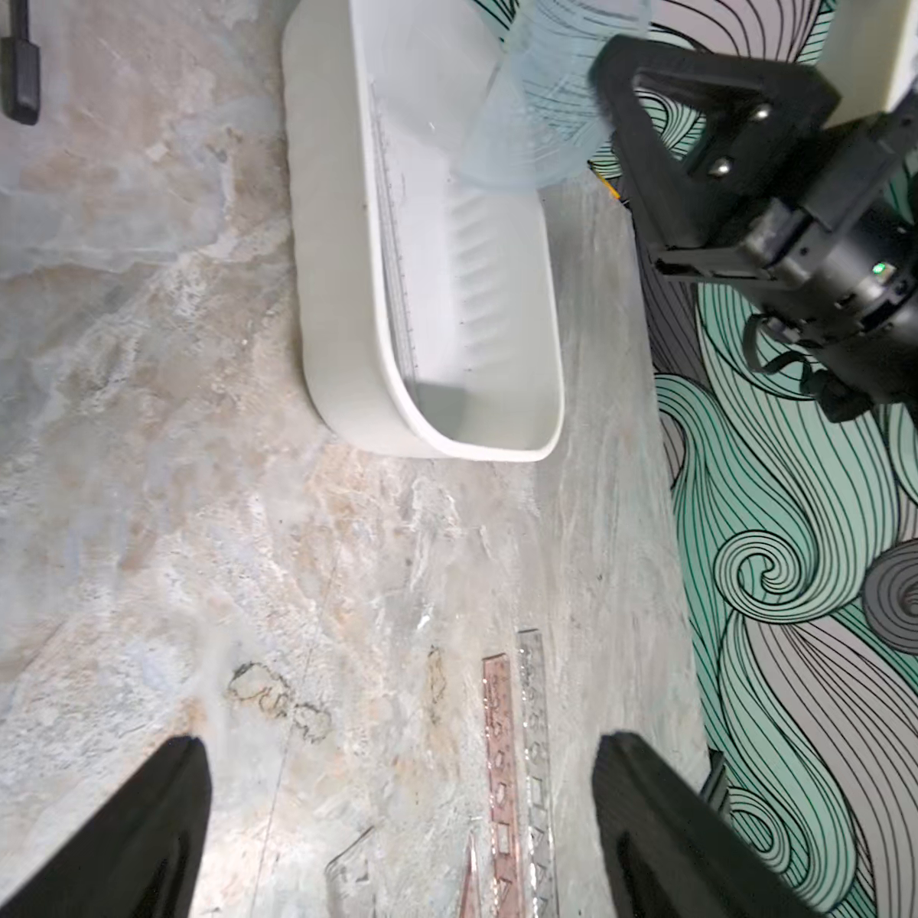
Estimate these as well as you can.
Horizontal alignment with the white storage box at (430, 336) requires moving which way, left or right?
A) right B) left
A)

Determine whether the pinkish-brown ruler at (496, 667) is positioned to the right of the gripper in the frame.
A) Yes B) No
A)

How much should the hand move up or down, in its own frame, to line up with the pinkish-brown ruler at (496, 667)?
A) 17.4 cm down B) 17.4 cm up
A)

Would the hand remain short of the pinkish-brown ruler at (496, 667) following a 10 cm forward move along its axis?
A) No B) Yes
B)

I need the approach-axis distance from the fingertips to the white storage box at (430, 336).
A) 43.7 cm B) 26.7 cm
B)

